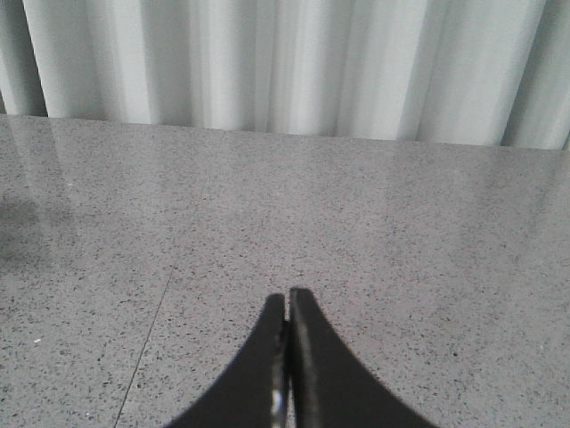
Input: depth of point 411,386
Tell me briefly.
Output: Around 31.6 cm.
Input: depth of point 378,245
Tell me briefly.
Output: Around 45.6 cm.
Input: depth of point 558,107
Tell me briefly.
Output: Around 67.7 cm.
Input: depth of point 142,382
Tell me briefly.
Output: Around 30.5 cm.
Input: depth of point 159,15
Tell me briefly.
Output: Around 61.5 cm.
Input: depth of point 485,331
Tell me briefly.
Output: Around 36.5 cm.
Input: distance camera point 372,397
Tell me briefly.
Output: Depth: 6.8 cm.
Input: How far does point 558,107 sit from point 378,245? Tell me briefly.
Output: Best guess: 43.5 cm.
